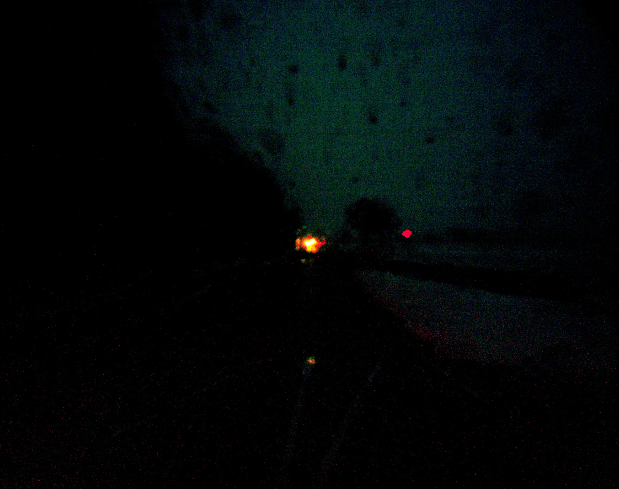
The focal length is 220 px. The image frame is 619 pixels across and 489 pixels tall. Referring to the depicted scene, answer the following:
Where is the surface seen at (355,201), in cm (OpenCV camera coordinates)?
(819, -829, 4005)

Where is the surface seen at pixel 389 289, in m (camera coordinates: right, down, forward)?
(2.53, 1.37, 6.97)

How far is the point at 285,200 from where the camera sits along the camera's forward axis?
47553 millimetres

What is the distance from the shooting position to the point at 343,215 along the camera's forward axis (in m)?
46.4

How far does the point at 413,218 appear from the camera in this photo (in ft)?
61.4

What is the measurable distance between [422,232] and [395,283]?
12.6m

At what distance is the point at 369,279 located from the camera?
9.02 metres

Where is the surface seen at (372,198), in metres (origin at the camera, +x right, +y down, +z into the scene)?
(9.72, -7.55, 33.96)

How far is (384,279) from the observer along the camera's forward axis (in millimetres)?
8679

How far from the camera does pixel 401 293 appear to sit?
6.36 metres

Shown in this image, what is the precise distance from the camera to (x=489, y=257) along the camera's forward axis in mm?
15572

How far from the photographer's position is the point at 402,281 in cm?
835

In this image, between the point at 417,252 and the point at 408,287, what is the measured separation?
684 inches

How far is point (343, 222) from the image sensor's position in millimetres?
44791
